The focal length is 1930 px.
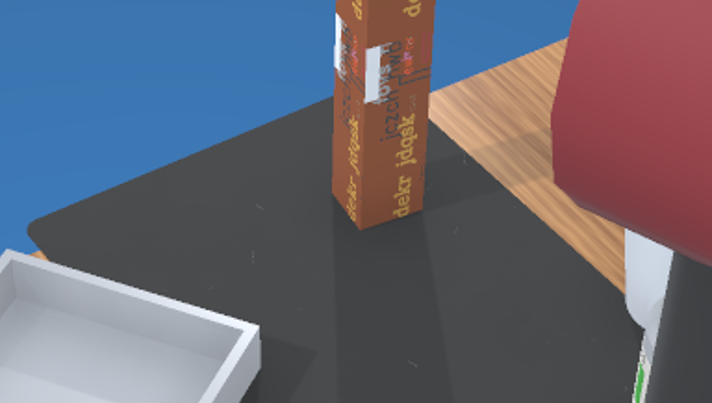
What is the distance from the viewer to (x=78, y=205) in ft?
3.81

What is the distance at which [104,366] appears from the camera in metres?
1.06

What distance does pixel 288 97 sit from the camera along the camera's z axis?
255.9 cm

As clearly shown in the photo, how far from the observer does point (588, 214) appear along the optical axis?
3.823 ft

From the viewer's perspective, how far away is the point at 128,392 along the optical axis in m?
1.05

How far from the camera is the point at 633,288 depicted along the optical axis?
3.551ft

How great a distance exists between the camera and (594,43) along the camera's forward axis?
38.7 cm

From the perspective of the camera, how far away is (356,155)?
1.12 m

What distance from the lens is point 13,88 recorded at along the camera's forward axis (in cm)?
255.8

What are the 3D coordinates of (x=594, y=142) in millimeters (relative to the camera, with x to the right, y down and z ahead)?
(49, -12, 398)
